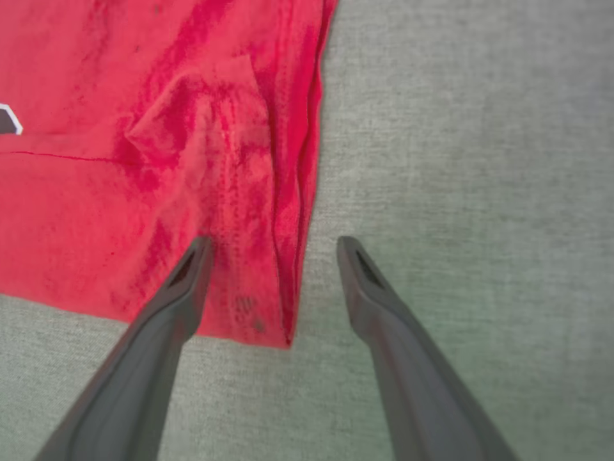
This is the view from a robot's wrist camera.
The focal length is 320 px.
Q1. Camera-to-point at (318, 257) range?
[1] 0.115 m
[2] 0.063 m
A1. 1

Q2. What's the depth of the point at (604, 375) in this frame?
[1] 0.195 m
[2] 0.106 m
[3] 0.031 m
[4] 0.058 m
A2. 2

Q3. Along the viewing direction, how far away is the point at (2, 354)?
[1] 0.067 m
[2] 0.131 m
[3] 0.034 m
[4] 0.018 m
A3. 2

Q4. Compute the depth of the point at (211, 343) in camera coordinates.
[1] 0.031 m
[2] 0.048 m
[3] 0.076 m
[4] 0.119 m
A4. 4

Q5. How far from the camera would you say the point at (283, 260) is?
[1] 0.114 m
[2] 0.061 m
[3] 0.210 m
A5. 1

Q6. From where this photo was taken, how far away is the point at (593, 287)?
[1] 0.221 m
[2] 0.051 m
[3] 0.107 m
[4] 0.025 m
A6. 3

